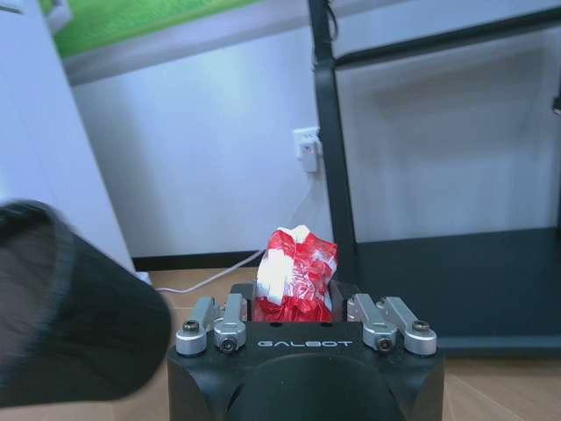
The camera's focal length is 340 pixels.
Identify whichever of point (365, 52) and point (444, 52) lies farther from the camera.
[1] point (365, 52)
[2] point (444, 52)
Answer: [2] point (444, 52)
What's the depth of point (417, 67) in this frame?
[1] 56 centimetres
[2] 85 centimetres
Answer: [2] 85 centimetres
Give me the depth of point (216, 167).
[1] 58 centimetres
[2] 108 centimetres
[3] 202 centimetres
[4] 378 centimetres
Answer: [2] 108 centimetres
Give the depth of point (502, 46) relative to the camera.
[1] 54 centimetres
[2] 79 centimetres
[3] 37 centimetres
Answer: [2] 79 centimetres
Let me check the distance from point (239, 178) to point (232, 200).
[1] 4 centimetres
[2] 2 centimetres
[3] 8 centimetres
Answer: [3] 8 centimetres
